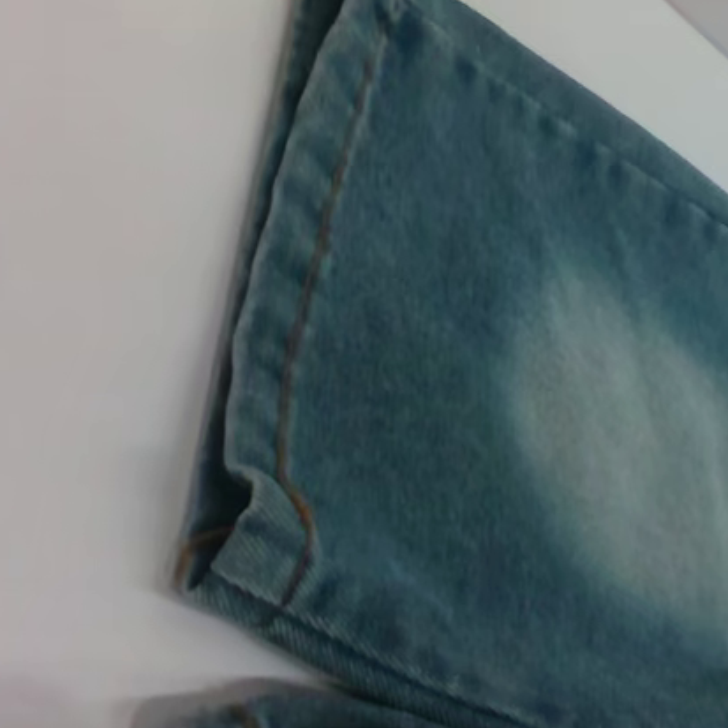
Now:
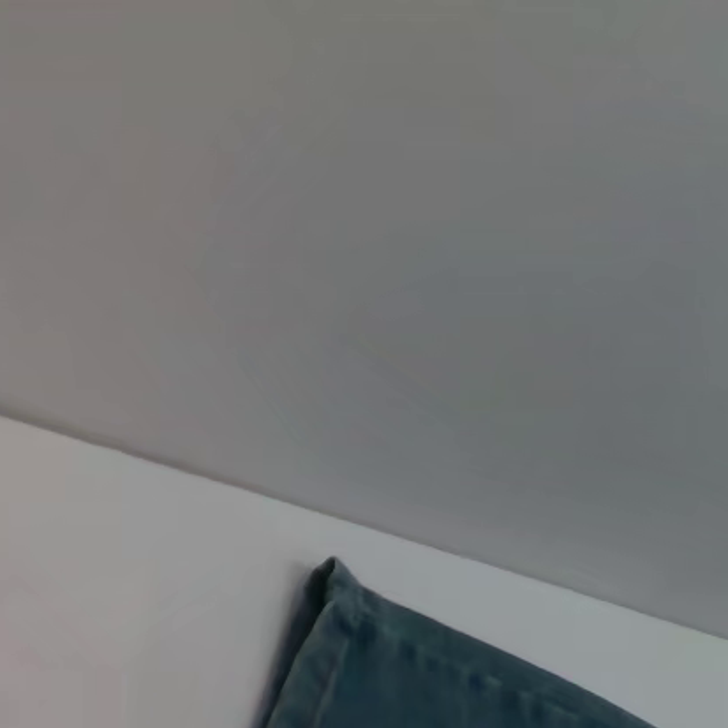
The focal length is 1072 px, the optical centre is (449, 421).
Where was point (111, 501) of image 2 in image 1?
out of view
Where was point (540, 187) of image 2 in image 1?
out of view
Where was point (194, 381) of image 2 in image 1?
out of view
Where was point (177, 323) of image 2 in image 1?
out of view
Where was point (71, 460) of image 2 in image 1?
out of view
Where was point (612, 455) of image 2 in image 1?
out of view
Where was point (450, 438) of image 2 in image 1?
out of view
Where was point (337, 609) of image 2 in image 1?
out of view
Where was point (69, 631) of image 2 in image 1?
out of view
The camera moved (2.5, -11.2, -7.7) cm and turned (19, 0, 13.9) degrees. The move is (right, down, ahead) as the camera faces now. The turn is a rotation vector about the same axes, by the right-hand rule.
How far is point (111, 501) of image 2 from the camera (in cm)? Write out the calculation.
Match in image 1: out of view, so can't triangulate
Estimated depth ≈ 39.6 cm
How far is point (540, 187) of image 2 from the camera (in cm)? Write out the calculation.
Match in image 1: out of view, so can't triangulate
Estimated depth ≈ 33.8 cm
